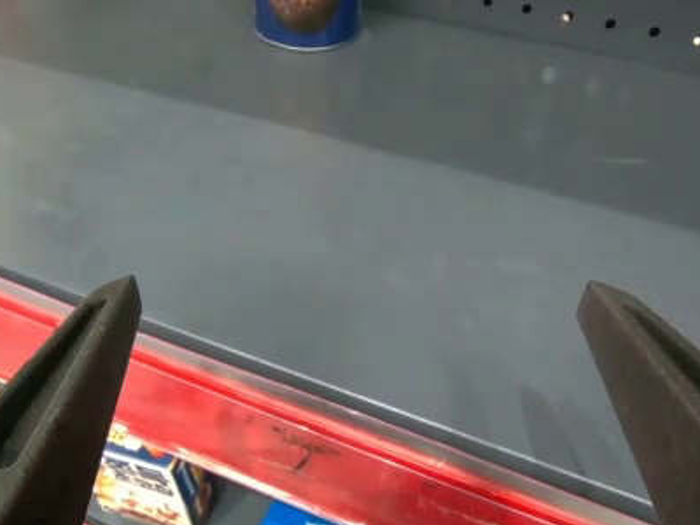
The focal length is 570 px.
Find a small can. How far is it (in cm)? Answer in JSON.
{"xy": [315, 28], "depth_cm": 36.5}
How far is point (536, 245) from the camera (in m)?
0.269
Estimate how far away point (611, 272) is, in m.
0.260
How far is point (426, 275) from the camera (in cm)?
25.8
